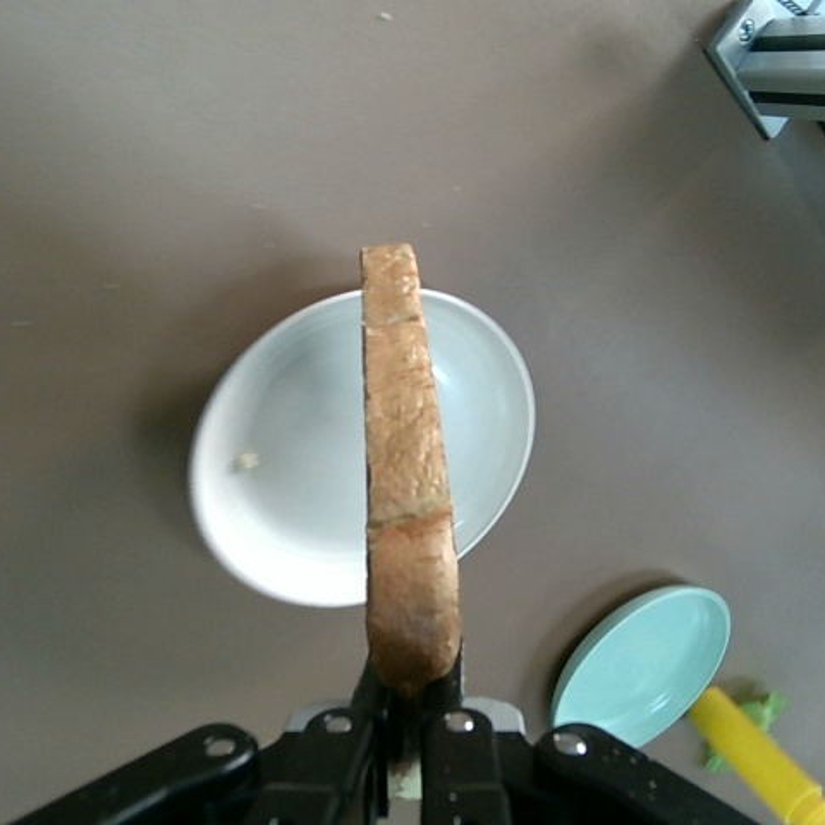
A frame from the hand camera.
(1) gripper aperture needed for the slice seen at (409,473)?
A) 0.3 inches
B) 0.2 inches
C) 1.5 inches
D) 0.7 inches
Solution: D
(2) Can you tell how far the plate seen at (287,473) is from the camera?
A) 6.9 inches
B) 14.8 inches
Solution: B
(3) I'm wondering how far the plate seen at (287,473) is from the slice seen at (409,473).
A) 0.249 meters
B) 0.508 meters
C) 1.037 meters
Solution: A
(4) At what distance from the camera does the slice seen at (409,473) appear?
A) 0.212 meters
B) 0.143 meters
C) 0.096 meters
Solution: B
